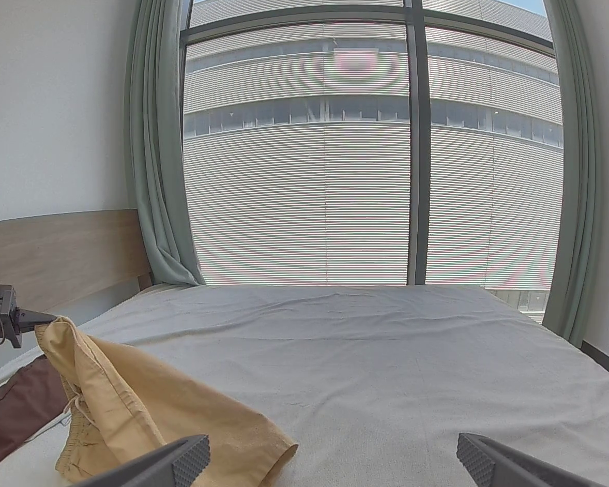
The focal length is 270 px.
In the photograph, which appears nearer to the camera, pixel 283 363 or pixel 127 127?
pixel 283 363

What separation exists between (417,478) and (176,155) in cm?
169.7

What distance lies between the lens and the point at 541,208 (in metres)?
1.26

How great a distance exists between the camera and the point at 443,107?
1328mm

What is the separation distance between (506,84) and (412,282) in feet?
4.40

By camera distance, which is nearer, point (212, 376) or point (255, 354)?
point (212, 376)

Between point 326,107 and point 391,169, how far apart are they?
1.659 ft

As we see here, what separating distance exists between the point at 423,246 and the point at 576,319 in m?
1.08

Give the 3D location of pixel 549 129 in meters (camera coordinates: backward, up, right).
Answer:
(-1.215, 0.783, 1.432)

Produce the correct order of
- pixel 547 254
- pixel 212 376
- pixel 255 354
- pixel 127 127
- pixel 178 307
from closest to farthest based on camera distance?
pixel 212 376, pixel 255 354, pixel 178 307, pixel 547 254, pixel 127 127

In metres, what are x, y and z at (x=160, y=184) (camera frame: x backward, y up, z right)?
(-1.475, 0.358, -0.821)

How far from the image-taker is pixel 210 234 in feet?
5.19

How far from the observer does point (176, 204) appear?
1483 mm

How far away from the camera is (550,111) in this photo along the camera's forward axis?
1204 millimetres

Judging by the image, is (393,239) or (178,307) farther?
(393,239)

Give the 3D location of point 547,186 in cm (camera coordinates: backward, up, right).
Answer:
(-124.1, 42.0, 142.2)

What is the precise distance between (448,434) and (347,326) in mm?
534

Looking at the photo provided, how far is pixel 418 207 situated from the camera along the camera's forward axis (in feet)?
4.53

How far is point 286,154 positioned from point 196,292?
0.90 metres

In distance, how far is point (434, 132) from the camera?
1.34 metres

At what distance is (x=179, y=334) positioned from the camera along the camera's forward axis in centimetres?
83.2

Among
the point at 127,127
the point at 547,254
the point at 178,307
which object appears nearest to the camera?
the point at 178,307

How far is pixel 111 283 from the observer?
1.26m
